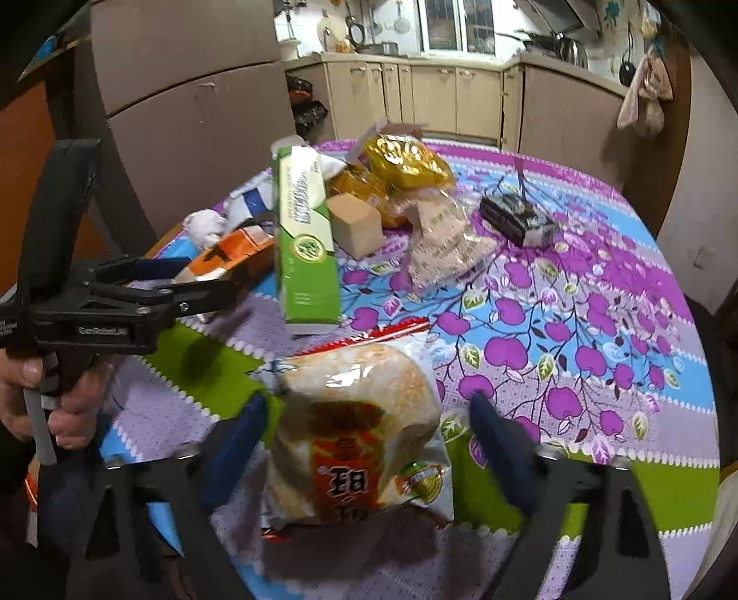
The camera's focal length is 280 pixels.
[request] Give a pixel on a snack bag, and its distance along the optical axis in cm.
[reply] 360,434, 8.8 cm
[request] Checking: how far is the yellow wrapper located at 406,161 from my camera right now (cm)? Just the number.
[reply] 18.6
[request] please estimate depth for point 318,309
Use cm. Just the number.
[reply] 16.0
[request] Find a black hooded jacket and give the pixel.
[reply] Not in the image
